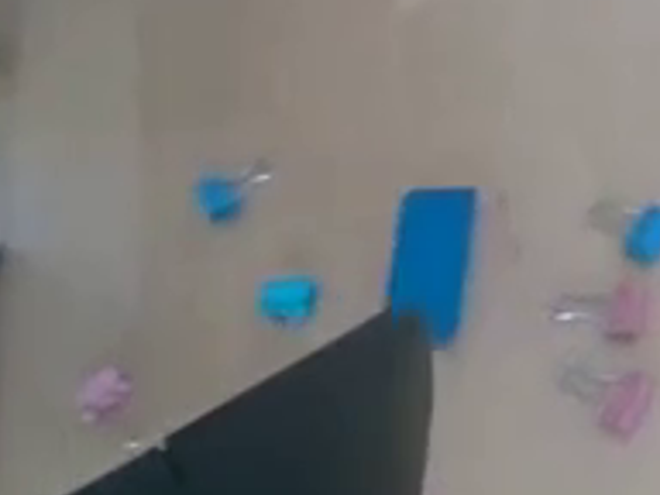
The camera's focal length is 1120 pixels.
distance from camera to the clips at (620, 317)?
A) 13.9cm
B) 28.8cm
B
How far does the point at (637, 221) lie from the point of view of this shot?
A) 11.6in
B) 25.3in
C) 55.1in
A
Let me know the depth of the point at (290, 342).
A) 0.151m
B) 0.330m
B
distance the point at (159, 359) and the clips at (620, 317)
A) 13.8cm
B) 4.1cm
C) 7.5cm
A
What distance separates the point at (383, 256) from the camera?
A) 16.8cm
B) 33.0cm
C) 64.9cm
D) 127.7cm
B
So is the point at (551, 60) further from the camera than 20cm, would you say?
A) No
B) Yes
B
